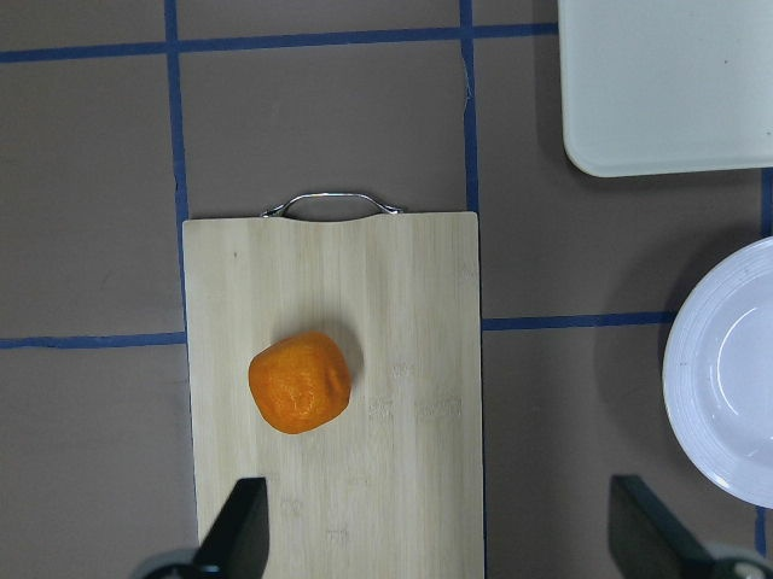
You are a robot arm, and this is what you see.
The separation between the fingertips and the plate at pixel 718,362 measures 384 mm.
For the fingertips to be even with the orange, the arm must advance 236 mm.
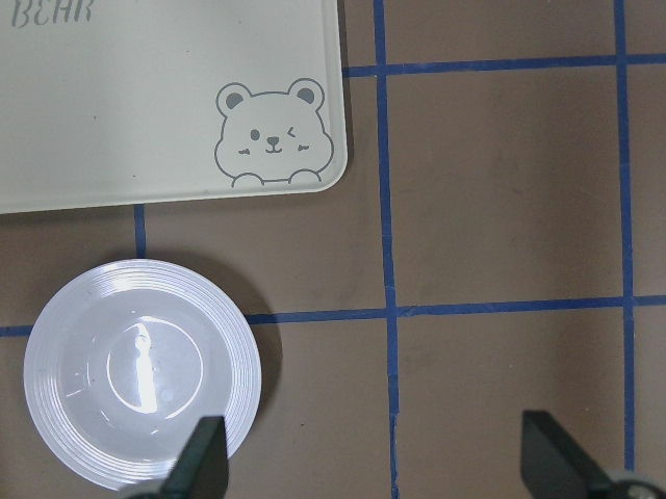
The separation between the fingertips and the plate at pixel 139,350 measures 380 mm.
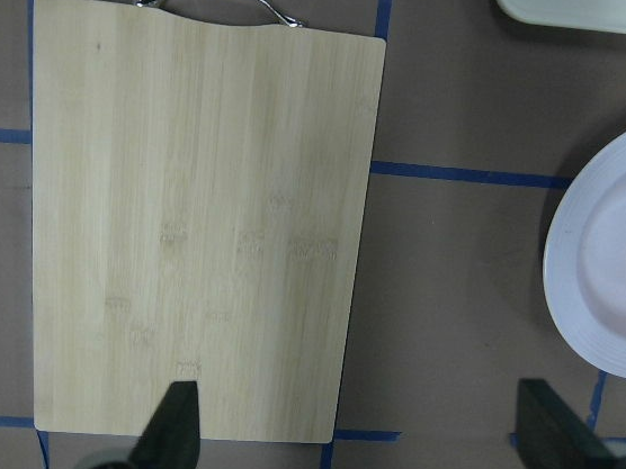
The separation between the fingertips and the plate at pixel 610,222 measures 340 mm.
